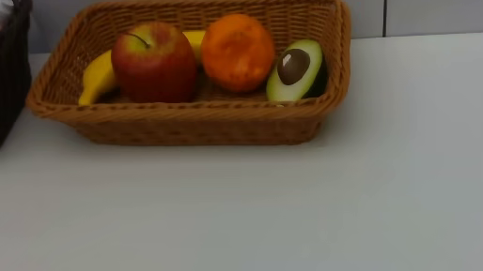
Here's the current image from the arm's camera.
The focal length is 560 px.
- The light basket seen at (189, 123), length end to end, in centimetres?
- 29.3 centimetres
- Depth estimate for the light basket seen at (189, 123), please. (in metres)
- 0.512 metres
